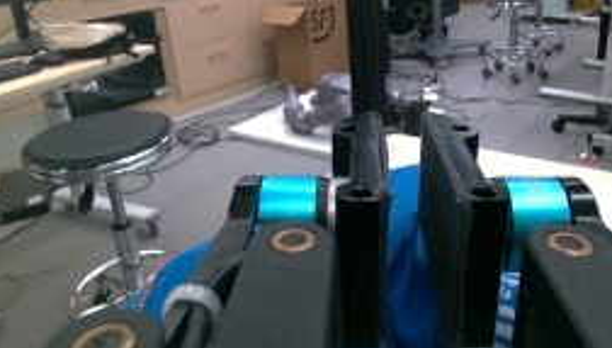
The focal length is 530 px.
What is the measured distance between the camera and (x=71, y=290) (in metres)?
1.654

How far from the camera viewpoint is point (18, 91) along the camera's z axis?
4.461ft

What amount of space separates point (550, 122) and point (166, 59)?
2.018m

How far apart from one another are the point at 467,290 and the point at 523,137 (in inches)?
95.65

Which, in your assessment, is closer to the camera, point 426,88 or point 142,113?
point 142,113

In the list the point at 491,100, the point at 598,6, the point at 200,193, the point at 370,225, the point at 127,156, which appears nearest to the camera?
the point at 370,225

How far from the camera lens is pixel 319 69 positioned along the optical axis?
10.328ft

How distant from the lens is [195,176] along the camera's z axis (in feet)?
7.474

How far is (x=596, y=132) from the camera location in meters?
2.271

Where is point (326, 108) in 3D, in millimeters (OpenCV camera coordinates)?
(101, -311, 2467)

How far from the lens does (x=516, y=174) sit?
0.734 meters

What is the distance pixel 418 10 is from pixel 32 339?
3243mm

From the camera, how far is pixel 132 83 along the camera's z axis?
2805 millimetres

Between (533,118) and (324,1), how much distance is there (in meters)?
1.372

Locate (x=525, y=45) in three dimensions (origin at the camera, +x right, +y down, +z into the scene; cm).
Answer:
(151.7, -88.7, 346.8)

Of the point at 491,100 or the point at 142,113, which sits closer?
the point at 142,113

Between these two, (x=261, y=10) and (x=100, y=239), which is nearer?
(x=100, y=239)

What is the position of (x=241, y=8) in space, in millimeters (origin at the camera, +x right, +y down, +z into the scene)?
(-386, -1003, 3170)

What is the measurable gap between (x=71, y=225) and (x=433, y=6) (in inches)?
112.19

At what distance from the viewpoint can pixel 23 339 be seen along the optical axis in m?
1.480

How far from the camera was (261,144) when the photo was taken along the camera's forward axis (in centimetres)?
253.1

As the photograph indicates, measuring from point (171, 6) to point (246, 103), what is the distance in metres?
0.684

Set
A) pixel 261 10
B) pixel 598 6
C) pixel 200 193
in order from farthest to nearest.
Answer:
pixel 598 6, pixel 261 10, pixel 200 193
